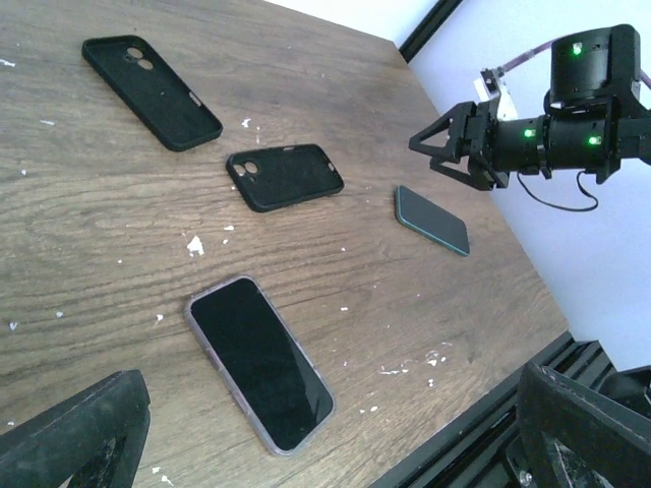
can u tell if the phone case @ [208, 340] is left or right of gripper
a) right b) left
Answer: b)
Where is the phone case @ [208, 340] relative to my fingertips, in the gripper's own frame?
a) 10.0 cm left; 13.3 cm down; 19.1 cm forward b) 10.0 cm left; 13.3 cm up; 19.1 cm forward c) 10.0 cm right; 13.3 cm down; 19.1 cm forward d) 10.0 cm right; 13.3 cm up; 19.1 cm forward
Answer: a)
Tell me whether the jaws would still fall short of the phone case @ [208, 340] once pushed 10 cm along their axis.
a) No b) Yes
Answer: b)
